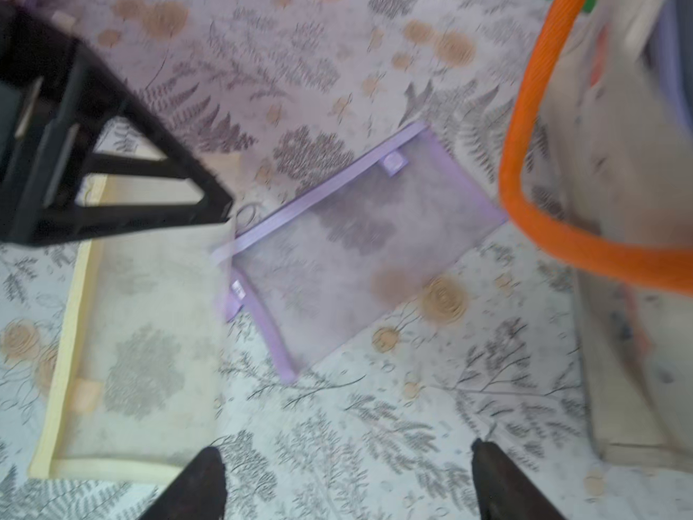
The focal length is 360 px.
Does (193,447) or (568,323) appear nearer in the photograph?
(193,447)

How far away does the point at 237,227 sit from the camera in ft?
0.981

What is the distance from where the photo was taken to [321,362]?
0.270 metres

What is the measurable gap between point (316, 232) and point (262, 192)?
0.058 m

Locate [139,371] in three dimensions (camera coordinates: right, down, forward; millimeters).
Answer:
(-154, 78, 264)

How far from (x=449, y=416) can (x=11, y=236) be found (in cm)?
26.2

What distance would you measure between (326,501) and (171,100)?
34.0 centimetres

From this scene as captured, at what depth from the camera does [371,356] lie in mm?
273

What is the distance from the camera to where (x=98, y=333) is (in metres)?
0.270

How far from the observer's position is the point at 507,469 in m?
0.081

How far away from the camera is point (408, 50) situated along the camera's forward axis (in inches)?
14.19

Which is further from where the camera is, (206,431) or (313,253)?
(313,253)

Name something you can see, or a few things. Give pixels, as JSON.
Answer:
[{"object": "lilac mesh pencil pouch", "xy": [356, 262]}, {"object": "yellow mesh pouch", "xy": [142, 340]}]

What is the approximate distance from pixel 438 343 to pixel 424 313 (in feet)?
0.077

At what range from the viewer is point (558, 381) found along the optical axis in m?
0.271

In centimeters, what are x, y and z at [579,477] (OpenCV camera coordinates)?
(16.7, 14.5, 25.2)

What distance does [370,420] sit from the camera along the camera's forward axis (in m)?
0.259
